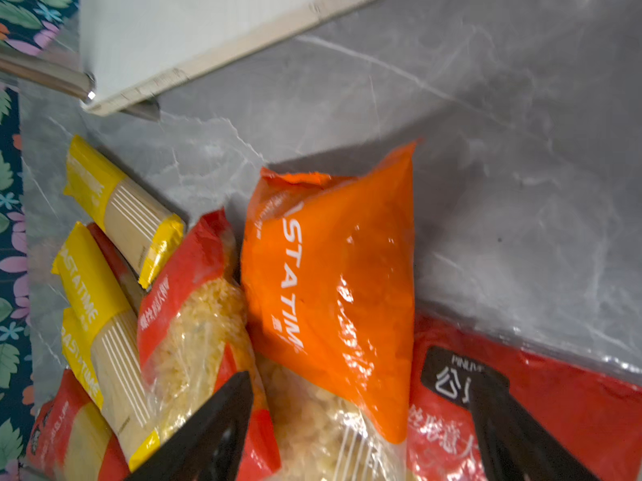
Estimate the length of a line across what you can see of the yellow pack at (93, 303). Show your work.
Actual span ≈ 27.1 cm
Edges: (79, 223), (120, 446)
Span in the image = √((120 − 79)² + (446 − 223)²) = 227 px
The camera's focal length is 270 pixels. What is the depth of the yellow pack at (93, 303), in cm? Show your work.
Depth = focal length × actual span / span in the image = 270 × 27.1 / 227 = 32.2 cm
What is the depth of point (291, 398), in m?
0.198
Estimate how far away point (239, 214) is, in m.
0.294
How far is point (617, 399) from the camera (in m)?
0.153
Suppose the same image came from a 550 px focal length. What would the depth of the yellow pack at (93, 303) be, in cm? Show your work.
Depth = focal length × actual span / span in the image = 550 × 27.1 / 227 = 65.7 cm
